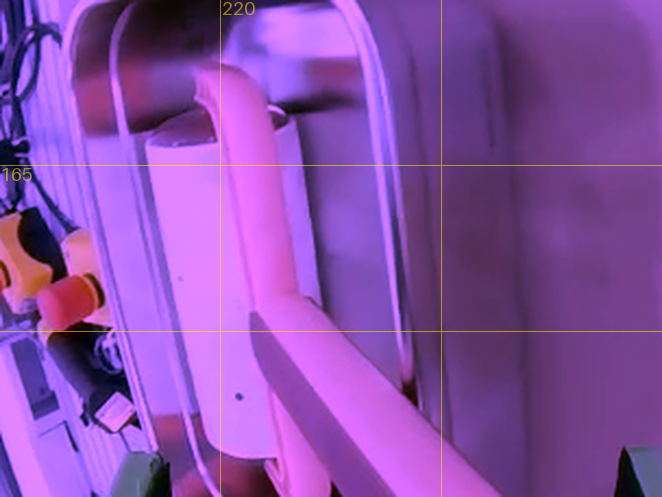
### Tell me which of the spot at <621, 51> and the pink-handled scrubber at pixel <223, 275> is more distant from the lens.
the pink-handled scrubber at pixel <223, 275>

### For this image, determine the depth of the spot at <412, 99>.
5.8 inches

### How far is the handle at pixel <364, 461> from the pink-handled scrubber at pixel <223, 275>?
3.8 inches

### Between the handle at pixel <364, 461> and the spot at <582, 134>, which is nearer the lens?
the handle at pixel <364, 461>

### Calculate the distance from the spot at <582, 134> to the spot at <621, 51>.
0.9 inches

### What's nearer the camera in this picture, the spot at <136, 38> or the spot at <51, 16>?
the spot at <136, 38>

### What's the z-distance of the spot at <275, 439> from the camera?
9.1 inches

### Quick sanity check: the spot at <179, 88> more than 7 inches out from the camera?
yes

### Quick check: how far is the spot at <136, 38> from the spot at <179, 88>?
1.0 inches

